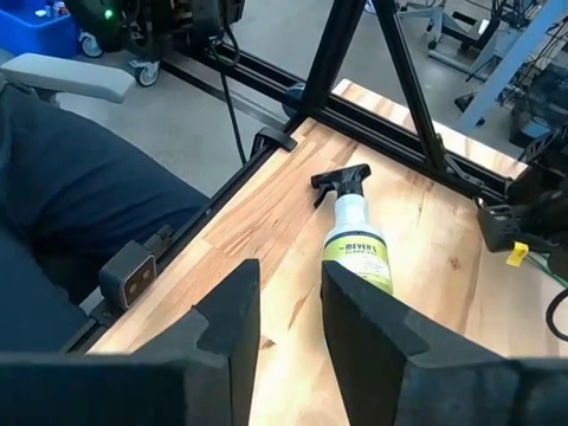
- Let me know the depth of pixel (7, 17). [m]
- approx. 1.50 m
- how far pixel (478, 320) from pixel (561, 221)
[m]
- approx. 0.14 m
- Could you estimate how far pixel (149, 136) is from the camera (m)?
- approx. 1.54 m
